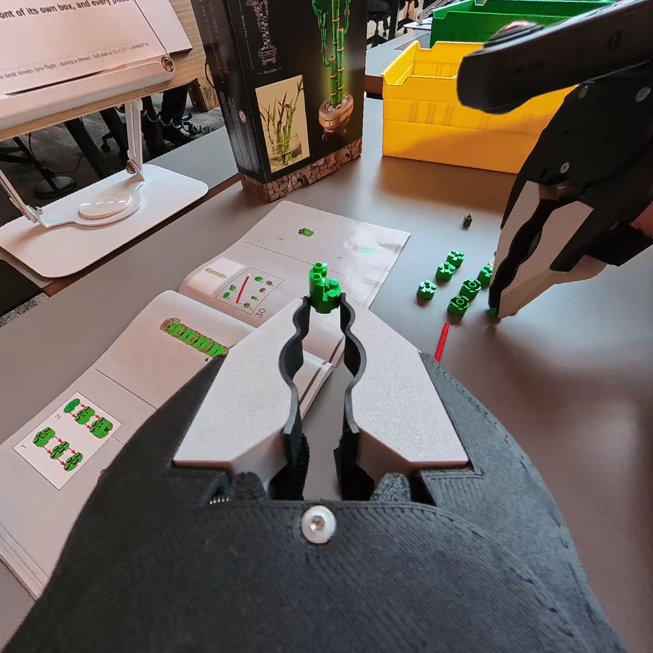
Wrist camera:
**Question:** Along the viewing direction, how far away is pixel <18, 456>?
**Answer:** 19.7 centimeters

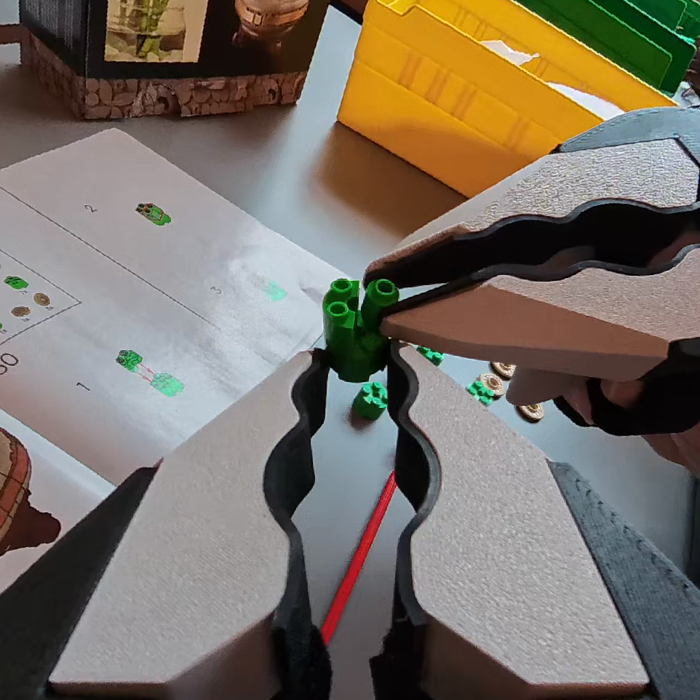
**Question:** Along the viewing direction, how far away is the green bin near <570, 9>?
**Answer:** 68.0 centimeters

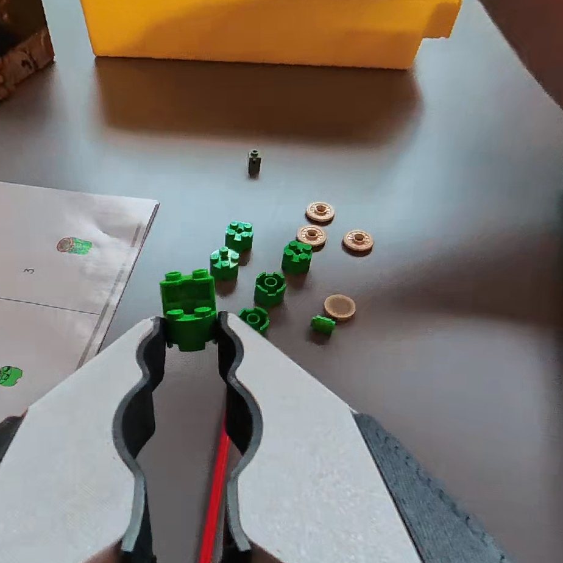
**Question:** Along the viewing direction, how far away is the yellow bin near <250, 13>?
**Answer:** 41.7 centimeters

